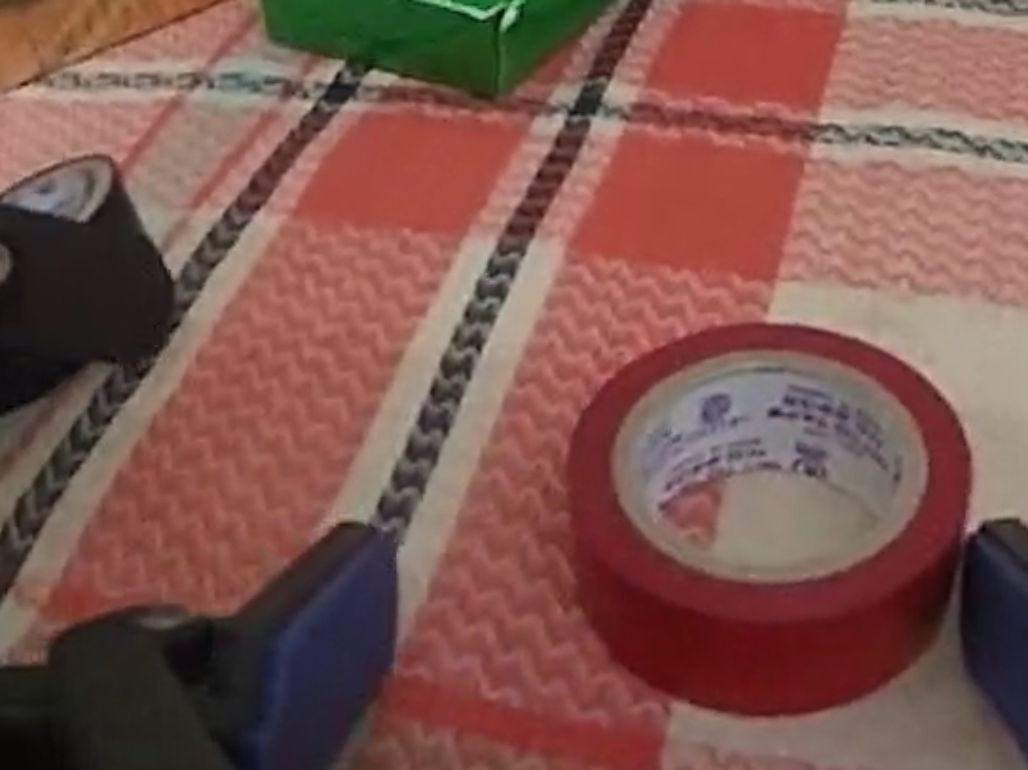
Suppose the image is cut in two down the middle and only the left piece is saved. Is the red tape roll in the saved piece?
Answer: No.
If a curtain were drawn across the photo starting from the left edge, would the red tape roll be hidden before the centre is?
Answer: No.
